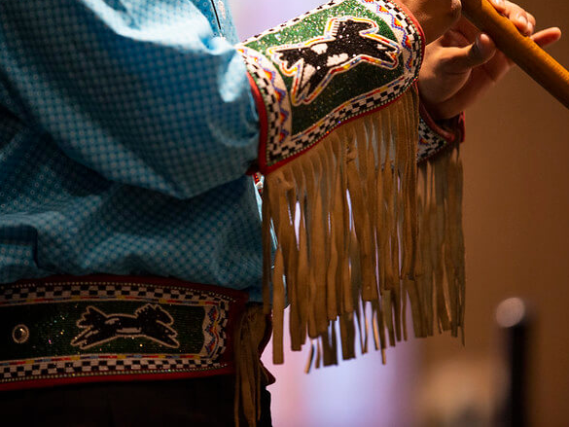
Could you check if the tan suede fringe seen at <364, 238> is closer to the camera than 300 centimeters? yes
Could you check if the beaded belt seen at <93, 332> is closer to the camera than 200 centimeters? yes
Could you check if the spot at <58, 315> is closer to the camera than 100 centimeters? no
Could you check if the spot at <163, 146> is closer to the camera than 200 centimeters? yes
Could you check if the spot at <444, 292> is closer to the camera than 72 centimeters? no
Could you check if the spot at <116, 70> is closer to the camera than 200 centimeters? yes
